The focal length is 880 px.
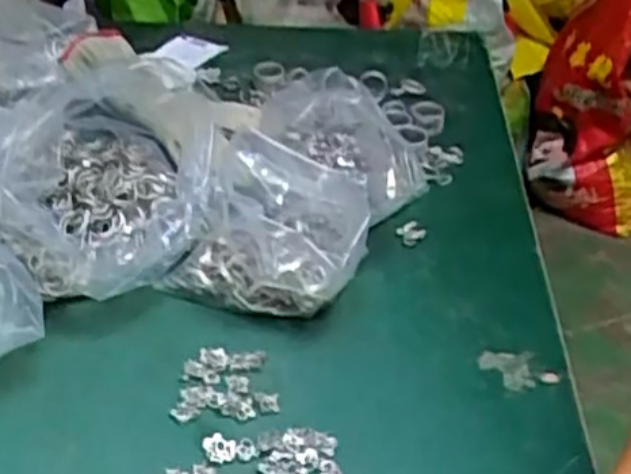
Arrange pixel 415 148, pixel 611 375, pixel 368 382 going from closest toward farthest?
pixel 368 382, pixel 415 148, pixel 611 375

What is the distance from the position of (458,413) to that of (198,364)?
15.4 cm

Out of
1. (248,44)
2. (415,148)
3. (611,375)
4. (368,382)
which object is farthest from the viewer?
(611,375)

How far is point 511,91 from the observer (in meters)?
1.832

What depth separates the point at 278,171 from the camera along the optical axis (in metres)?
0.545

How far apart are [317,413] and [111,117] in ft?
0.865

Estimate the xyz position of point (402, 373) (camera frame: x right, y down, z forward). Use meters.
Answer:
(0.052, 0.081, 0.526)

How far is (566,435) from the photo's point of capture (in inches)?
19.59

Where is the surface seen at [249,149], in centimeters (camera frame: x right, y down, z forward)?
(-4.1, -5.4, 54.6)

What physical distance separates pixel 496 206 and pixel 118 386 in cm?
31.6

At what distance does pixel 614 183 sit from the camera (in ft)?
6.177

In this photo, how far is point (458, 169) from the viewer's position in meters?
0.703

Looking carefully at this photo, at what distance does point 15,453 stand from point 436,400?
0.236 meters

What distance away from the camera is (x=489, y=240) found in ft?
2.063

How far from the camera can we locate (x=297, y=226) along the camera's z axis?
0.548 meters

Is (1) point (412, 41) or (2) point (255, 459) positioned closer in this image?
(2) point (255, 459)

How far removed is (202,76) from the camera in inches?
30.46

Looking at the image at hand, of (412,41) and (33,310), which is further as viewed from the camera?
(412,41)

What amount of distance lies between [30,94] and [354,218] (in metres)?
0.330

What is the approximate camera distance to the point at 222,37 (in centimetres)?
86.6

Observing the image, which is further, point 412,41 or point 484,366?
point 412,41

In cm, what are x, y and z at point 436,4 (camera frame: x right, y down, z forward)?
(22.8, -43.7, 167.0)

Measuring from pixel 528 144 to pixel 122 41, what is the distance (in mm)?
1281
